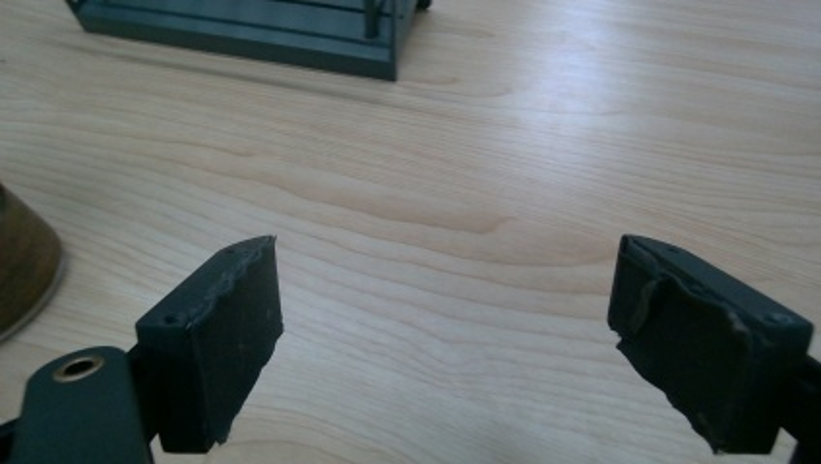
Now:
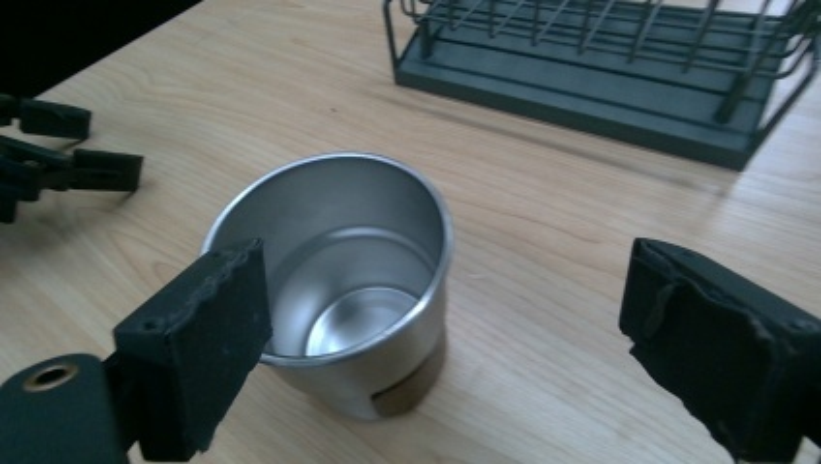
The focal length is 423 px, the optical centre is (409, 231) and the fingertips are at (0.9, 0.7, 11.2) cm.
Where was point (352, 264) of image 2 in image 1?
out of view
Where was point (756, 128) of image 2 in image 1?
[393, 40]
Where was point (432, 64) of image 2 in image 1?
[115, 6]
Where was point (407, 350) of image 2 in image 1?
out of view
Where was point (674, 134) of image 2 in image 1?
[335, 52]
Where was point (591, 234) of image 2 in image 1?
[247, 149]
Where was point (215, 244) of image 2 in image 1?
out of view
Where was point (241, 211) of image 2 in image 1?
out of view
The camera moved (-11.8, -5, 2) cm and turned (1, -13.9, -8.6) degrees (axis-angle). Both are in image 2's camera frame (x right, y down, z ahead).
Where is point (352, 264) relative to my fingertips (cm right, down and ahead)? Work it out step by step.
Same point in image 1: out of view, so can't triangulate
Depth by eye ≈ 19.4 cm
Right of the camera = (x − centre x) × depth / focal length = (352 − 409) × 19.4 / 423 = -2.6 cm
Down from the camera = (y − centre y) × depth / focal length = (264 − 231) × 19.4 / 423 = 1.5 cm
Offset = (right, down, depth) − fingertips = (-2.6, 1.5, 19.4) − (0.9, 0.7, 11.2) = (-3.5, 0.8, 8.2) cm
Between the fingers? no
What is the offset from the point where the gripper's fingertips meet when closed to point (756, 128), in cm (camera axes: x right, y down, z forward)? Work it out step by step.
Same point in image 1: (393, 40)
Lens distortion: small
With the camera's turn undone = (393, 40) rotated by (-1, 13.9, 8.6) degrees = (525, 51)
Shift in x = 525 − 756 = -231 px
Pixels from centre = 525 − 409 = 116 px
Depth = (focal length × move right − pixels from centre × move ahead) / shift = (423 × (-11.8) − 116 × 2) / (-231) = (-4991.4 − 232) / (-231) = -5223.4 / (-231) = 22.6 cm
Right of the camera ≈ 18.7 cm
Down from the camera ≈ -5.6 cm
Offset = (right, down, depth) − fingertips = (18.7, -5.6, 22.6) − (0.9, 0.7, 11.2) = (17.8, -6.3, 11.4) cm
Between the fingers? no
